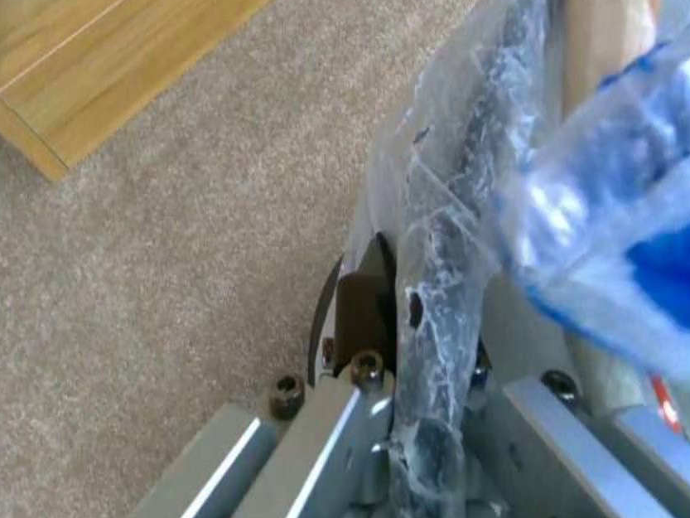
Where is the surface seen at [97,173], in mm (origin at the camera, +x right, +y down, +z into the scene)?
(-229, -59, 378)

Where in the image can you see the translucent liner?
(447, 243)

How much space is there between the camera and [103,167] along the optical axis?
0.38 m

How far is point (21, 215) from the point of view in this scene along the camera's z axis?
363 millimetres

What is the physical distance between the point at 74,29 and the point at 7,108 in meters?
0.07

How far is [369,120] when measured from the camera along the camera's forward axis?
410 mm

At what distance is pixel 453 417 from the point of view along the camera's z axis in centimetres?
9.5

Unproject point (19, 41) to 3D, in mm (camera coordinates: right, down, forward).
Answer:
(-248, -124, 314)

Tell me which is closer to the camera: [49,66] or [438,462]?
[438,462]

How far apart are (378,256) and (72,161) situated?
36.6cm

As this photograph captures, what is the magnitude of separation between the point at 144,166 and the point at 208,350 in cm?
14.8

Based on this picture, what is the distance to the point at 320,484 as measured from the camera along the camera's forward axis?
2.86 inches

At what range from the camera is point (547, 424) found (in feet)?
0.26

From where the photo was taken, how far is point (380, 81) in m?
0.42

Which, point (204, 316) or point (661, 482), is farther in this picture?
point (204, 316)

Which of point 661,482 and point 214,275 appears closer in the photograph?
point 661,482

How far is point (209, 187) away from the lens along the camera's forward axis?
0.38 m

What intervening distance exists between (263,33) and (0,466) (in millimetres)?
367
